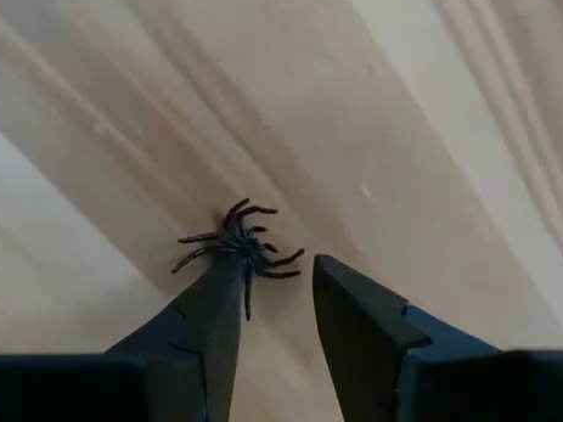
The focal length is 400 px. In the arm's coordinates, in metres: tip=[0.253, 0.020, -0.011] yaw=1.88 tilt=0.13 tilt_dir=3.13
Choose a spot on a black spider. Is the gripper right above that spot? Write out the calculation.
Black spider: at (231, 241)
Going straight down, the gripper lands at: (279, 263)
Error right in the image ~ -0.013 m
Error up in the image ~ 0.007 m
Image right, in the arm's axes = (cos(yaw), sin(yaw)) = (cos(1.88), sin(1.88)) = (-0.304, 0.953)
Image up, in the arm's axes = (-sin(yaw), cos(yaw)) = (-0.953, -0.304)
Move = error right * image right + error up * image up = -0.013 * (-0.304, 0.953) + 0.007 * (-0.953, -0.304) = (-0.003, -0.015) m
New position = tip + move = (0.253, 0.020) + (-0.003, -0.015) = (0.250, 0.005) m
Distance to move = sqrt((-0.003)**2 + (-0.015)**2) = 0.015 m
Lined up (within 0.02 m)? 0.015 < 0.02, so yes
